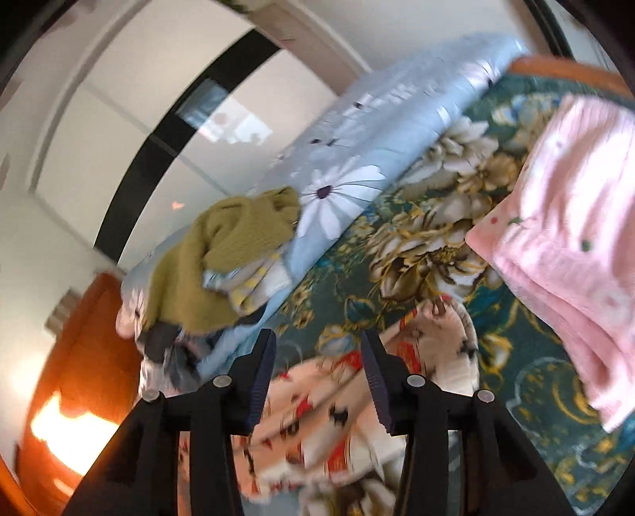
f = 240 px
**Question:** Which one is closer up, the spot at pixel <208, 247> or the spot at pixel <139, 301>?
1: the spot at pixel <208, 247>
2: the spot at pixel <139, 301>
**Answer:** 1: the spot at pixel <208, 247>

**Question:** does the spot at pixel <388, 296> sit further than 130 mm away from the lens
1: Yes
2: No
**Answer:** 1: Yes

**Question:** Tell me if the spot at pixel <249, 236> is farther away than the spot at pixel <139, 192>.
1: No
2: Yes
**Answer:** 1: No

